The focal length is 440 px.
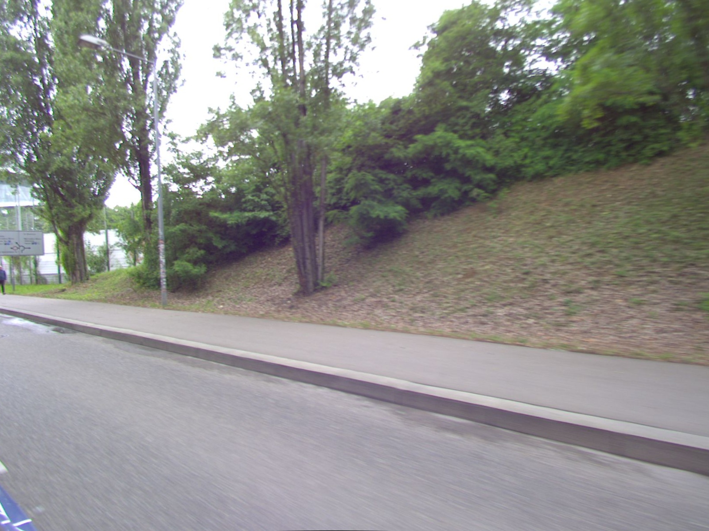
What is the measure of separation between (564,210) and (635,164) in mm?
2608

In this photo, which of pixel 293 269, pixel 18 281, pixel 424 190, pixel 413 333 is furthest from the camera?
pixel 18 281

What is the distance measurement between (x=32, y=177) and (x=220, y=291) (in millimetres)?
17433

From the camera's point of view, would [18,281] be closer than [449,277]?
No

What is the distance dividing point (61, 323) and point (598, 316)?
1292 cm

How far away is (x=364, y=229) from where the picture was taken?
15.1 m

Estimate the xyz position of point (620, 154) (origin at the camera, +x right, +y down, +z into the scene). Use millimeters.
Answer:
(7557, -3086, 12877)

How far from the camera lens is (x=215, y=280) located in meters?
17.9

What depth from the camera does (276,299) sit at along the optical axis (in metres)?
13.3

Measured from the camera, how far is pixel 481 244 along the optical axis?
12133 mm

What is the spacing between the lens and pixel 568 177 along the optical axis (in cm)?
1339

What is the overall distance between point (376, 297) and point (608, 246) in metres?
5.46

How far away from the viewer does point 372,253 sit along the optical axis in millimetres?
14437

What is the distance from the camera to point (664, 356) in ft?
19.8

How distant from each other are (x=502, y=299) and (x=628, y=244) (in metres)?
2.98

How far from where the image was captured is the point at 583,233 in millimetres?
10793

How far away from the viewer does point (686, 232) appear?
374 inches

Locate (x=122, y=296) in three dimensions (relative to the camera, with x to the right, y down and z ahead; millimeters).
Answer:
(-10604, 1393, 19754)

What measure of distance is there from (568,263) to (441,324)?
128 inches

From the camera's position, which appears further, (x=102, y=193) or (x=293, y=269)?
(x=102, y=193)

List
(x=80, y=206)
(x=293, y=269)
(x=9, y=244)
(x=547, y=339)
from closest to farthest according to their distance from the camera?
(x=547, y=339), (x=293, y=269), (x=80, y=206), (x=9, y=244)

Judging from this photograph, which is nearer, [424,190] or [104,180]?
[424,190]

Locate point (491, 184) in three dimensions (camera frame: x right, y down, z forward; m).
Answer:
(4.38, -2.54, 14.37)
